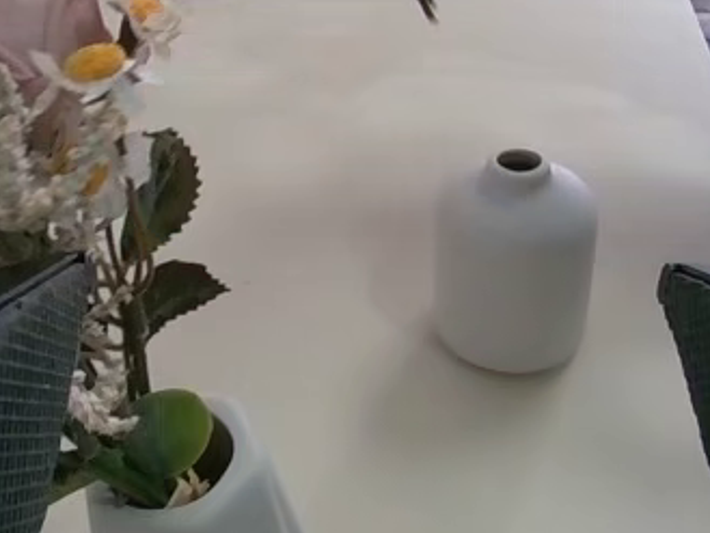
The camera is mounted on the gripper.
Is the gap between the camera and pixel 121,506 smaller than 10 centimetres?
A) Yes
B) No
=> B) No
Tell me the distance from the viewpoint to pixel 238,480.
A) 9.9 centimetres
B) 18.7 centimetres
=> B) 18.7 centimetres
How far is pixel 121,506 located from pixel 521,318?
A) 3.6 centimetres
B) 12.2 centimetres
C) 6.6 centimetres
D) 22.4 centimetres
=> D) 22.4 centimetres
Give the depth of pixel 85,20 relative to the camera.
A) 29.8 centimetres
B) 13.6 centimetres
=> B) 13.6 centimetres
